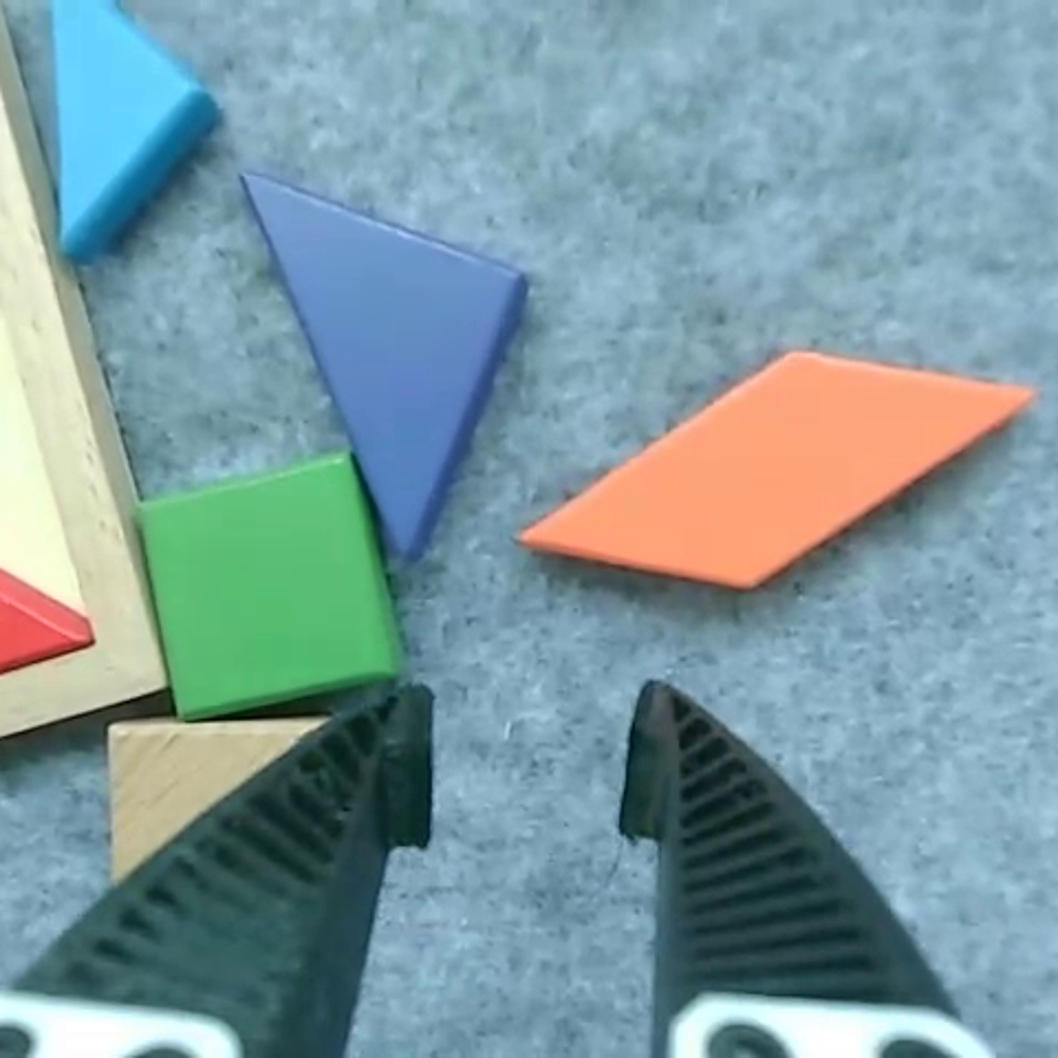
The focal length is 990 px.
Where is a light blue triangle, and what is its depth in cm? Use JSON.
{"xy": [113, 111], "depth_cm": 16.0}
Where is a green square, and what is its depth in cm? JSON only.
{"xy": [265, 585], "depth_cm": 15.6}
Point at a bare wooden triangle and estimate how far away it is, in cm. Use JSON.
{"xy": [192, 785], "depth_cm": 15.7}
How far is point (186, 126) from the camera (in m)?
0.16
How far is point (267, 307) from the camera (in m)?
0.17
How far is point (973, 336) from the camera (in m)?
0.15
